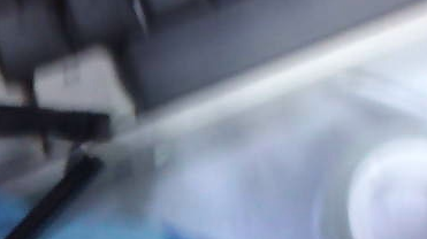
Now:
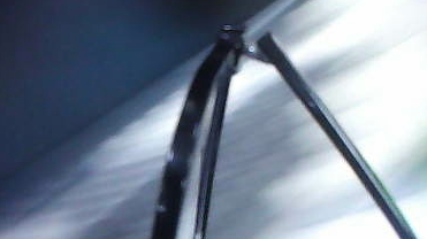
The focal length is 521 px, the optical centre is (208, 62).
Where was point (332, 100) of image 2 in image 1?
out of view
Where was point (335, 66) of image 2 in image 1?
out of view
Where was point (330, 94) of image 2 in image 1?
out of view
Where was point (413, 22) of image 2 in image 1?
out of view
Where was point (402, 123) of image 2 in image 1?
out of view
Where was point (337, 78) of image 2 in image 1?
out of view
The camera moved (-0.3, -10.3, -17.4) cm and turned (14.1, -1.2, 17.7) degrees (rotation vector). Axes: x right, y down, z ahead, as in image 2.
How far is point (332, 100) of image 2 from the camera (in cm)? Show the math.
Same point in image 1: out of view, so can't triangulate
Depth by eye ≈ 35.0 cm
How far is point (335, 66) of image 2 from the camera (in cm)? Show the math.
Same point in image 1: out of view, so can't triangulate
Depth by eye ≈ 36.2 cm
